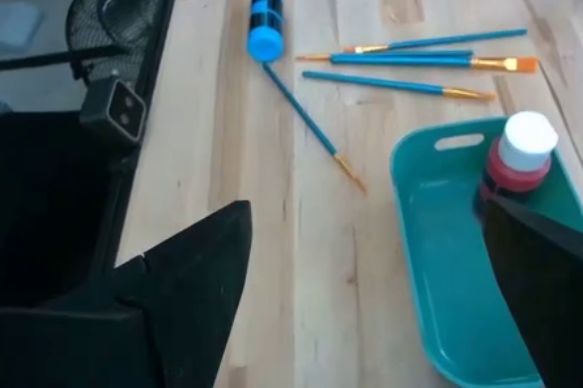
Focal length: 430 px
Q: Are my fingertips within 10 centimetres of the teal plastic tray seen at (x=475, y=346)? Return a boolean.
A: false
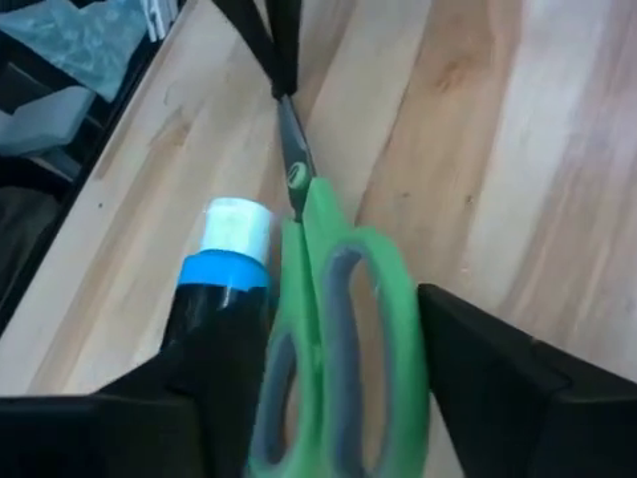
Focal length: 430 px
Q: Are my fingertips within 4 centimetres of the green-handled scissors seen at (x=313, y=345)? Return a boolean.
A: true
